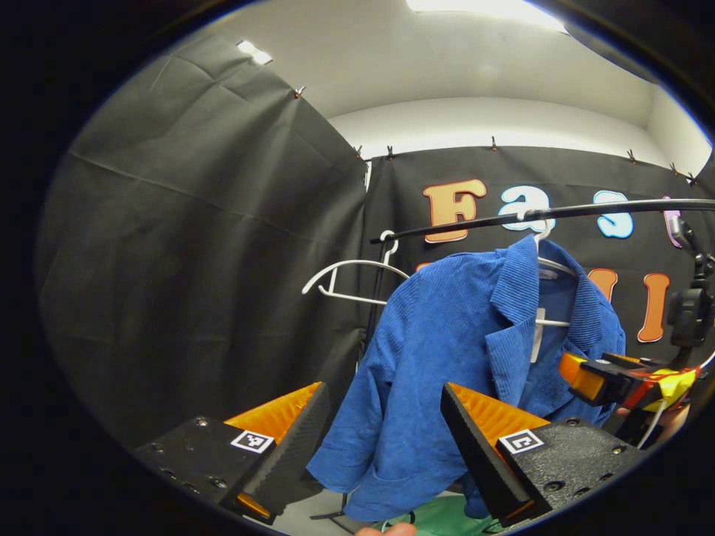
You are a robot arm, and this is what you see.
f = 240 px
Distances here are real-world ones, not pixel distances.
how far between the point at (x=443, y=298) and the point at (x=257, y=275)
55.8 cm.
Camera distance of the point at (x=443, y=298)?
27.9 cm.
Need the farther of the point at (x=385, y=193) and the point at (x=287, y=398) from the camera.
The point at (x=385, y=193).
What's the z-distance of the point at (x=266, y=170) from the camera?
67.0 cm.
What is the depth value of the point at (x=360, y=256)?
110.7 cm.
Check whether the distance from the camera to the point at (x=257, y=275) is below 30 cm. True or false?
False.
